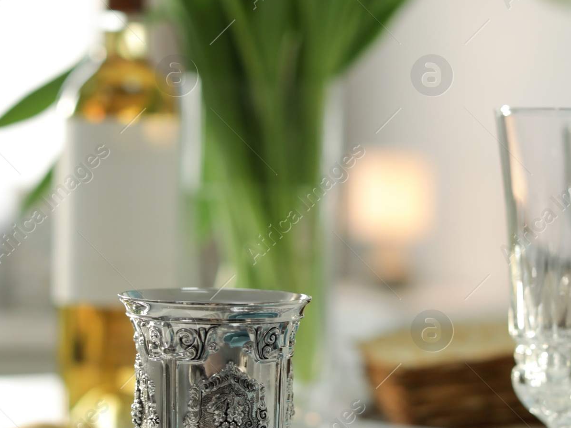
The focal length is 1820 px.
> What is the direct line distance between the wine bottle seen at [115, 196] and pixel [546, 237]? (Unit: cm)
33.5 centimeters.
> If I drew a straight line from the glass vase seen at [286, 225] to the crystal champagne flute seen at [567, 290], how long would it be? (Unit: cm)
32.6 centimeters.
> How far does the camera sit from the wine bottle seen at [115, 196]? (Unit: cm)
105.8 centimeters.
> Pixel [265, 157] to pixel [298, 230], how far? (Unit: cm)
6.5 centimeters.
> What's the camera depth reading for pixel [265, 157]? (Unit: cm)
113.7 centimeters.
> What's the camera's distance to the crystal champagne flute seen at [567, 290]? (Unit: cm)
80.2 centimeters.
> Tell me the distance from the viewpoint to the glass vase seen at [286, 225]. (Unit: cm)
110.0 centimeters.
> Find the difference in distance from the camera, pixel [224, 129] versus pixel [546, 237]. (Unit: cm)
32.8 centimeters.
